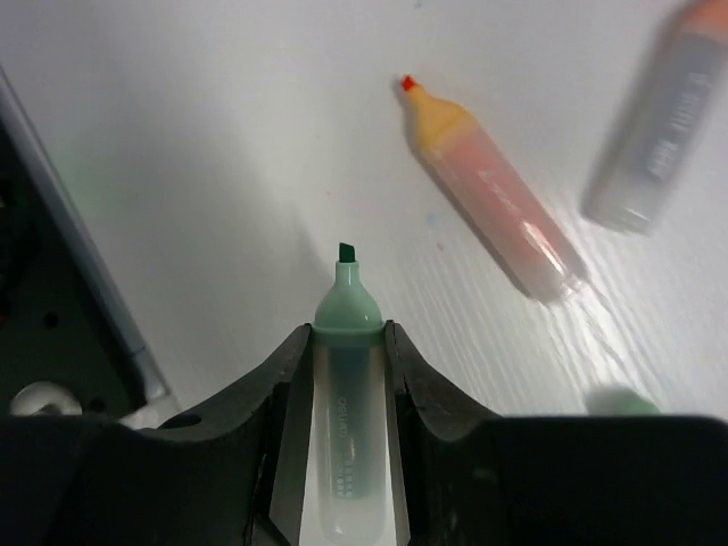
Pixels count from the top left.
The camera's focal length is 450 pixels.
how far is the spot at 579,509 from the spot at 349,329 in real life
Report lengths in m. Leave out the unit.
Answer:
0.11
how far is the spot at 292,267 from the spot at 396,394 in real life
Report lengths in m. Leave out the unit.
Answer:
0.11
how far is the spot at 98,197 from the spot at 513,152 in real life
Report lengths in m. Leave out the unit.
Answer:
0.17
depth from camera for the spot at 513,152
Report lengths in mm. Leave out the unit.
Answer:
184
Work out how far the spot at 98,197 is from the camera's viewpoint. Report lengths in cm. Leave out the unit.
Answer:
19
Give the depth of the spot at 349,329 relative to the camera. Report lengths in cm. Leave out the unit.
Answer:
14
